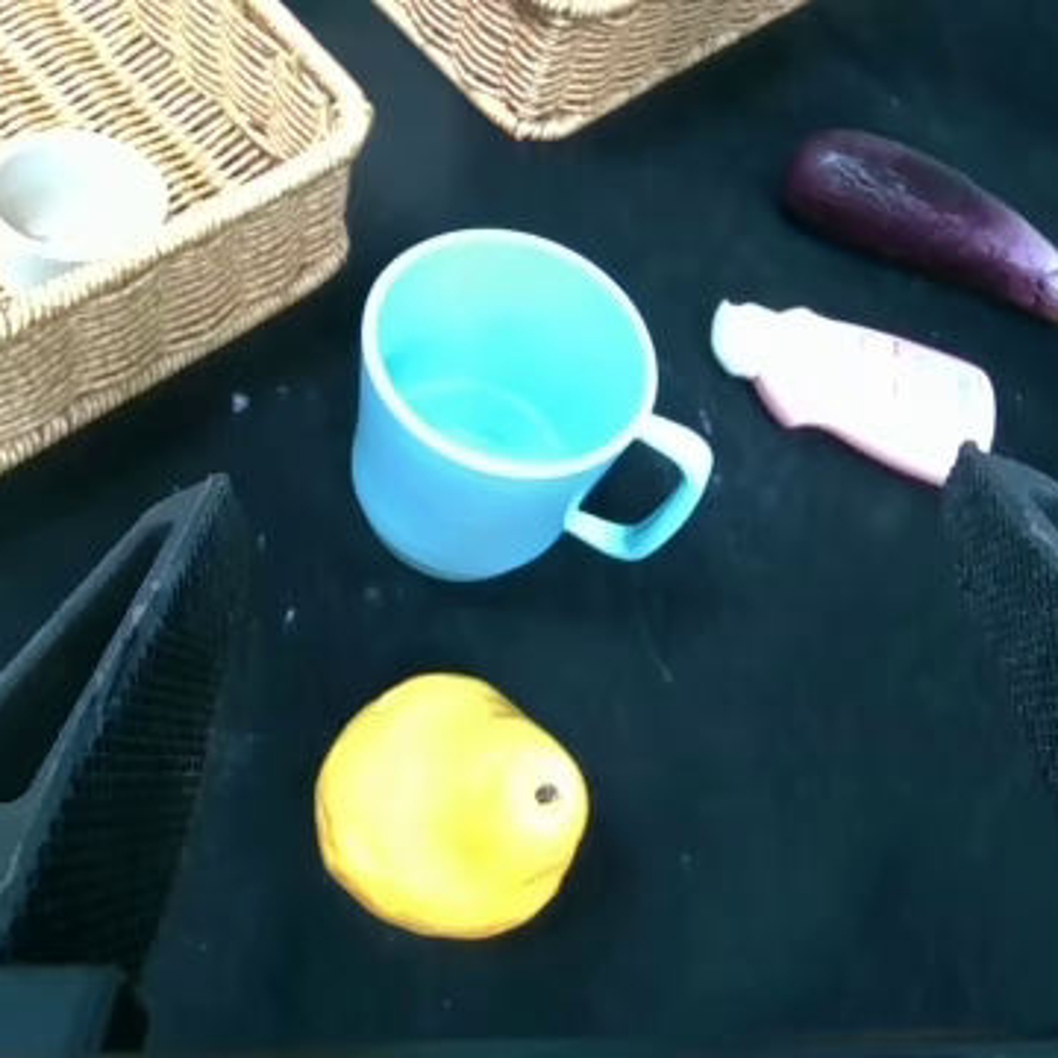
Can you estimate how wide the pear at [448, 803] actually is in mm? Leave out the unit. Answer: 70
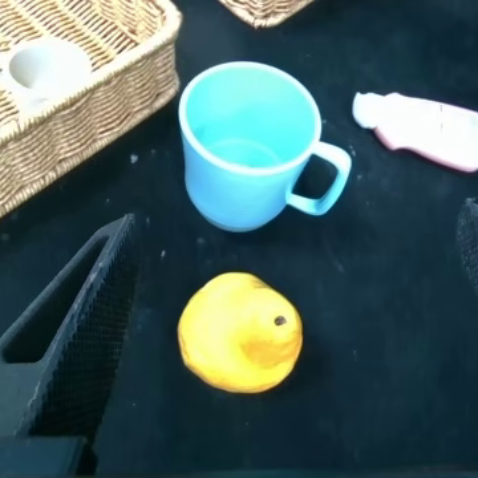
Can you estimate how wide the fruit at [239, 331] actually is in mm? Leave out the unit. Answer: 70
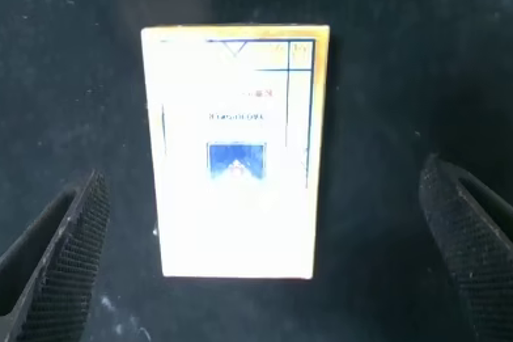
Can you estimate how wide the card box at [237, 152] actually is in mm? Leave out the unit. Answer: 60
